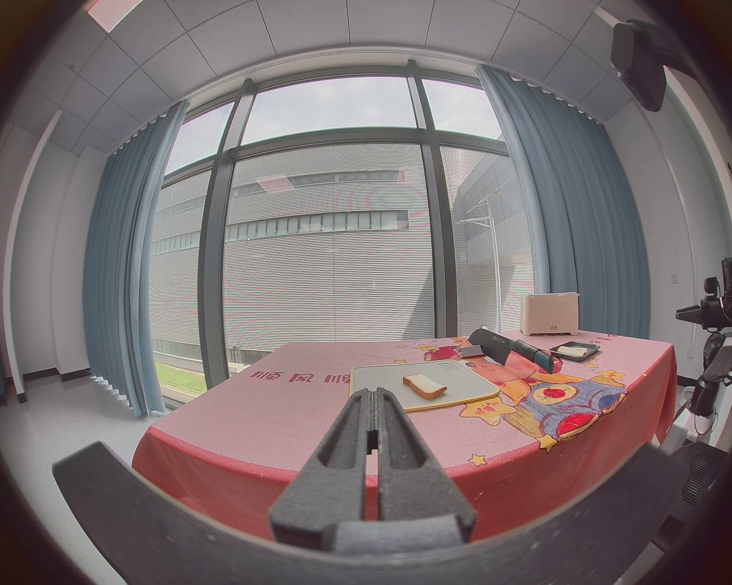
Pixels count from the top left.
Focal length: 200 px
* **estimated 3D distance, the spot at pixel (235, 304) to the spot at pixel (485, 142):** 77.2 inches
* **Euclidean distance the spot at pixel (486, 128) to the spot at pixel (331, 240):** 56.6 inches
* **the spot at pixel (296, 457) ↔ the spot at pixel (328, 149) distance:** 56.2 inches
